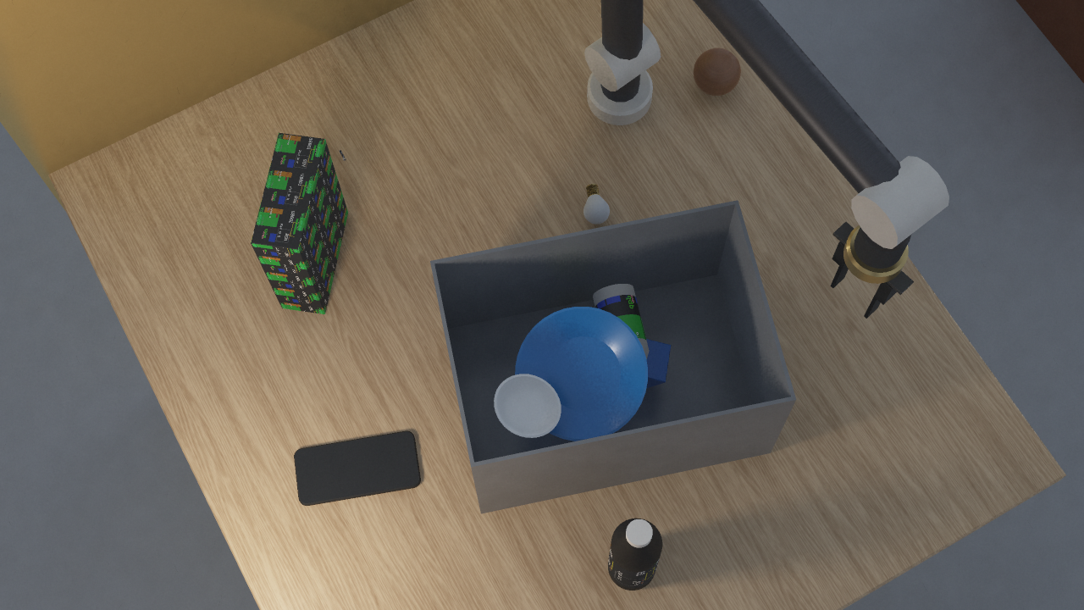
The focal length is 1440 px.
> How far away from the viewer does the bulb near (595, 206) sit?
approx. 1.95 meters
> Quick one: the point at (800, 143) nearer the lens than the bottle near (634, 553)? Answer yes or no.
no
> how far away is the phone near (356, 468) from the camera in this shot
approx. 1.85 meters
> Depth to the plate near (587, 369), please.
approx. 1.74 meters
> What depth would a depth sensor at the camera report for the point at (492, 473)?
approx. 1.67 meters
